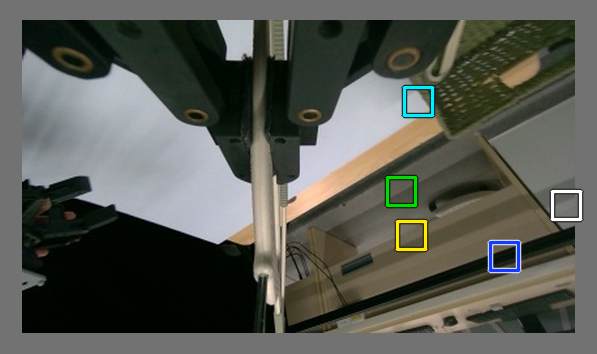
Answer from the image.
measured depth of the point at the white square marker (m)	1.09
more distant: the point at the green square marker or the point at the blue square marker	point at the green square marker
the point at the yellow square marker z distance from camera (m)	1.49
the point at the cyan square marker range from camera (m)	0.49
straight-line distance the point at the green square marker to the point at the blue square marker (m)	0.85
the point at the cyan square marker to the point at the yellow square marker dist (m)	1.16
